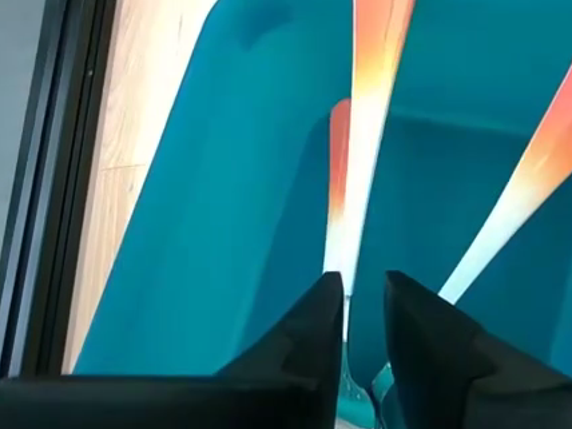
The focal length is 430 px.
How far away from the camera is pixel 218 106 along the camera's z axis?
13.5cm

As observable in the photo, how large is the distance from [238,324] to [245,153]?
0.218 ft

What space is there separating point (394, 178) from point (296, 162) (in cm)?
4.1

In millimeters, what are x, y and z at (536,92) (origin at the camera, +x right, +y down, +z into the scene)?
(76, -37, 125)

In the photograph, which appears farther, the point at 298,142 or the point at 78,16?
the point at 78,16

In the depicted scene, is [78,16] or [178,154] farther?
[78,16]

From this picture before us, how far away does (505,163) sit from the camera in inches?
5.79

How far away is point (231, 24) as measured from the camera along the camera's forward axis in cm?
13.0

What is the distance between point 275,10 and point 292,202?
7.3 cm

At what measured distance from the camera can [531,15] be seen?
99mm

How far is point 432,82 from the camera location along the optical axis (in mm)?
139

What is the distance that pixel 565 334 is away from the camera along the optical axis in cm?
12.7

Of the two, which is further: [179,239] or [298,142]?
[298,142]

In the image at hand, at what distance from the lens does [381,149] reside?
0.544 feet

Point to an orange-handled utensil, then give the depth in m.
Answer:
(356, 143), 0.118 m

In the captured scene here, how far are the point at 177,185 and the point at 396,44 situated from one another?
0.237ft

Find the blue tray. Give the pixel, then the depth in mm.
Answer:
[210, 209], 144 mm

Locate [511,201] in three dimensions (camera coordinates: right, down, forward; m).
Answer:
(0.054, -0.003, 0.100)

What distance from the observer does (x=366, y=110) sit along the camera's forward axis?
0.114 meters
